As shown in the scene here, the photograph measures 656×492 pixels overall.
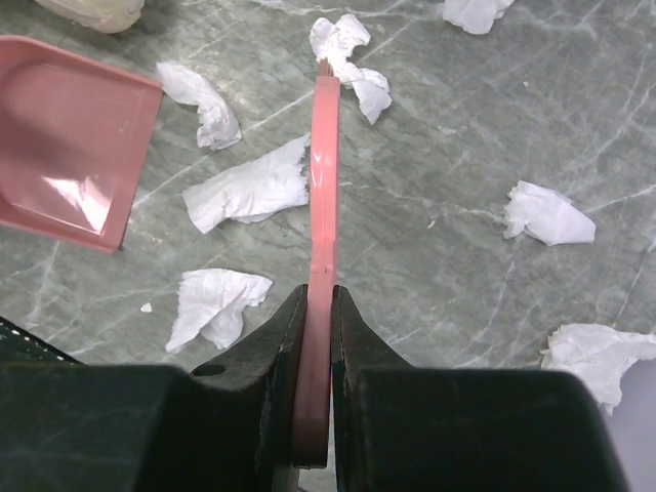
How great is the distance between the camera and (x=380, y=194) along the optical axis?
1.186ft

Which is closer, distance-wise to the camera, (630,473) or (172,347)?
(172,347)

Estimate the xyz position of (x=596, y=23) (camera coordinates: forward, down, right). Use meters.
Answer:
(0.365, -0.202, 0.238)

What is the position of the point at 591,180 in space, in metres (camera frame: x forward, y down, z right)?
(0.383, -0.060, 0.246)

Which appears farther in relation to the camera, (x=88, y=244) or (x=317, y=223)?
(x=88, y=244)

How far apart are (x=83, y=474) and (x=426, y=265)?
0.360 m

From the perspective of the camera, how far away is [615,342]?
39.4cm

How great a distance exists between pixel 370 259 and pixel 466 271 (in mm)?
94

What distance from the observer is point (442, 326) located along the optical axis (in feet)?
1.261

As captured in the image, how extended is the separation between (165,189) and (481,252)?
289 mm

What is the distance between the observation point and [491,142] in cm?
36.7

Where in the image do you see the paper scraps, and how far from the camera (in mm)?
(248, 189), 331 mm

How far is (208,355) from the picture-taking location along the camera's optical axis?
36.2cm

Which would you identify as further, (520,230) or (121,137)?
(520,230)

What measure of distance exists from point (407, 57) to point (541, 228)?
0.197m

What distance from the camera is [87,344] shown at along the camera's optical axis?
0.349 m

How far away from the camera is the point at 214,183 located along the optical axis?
1.099 feet

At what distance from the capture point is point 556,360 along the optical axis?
15.22 inches
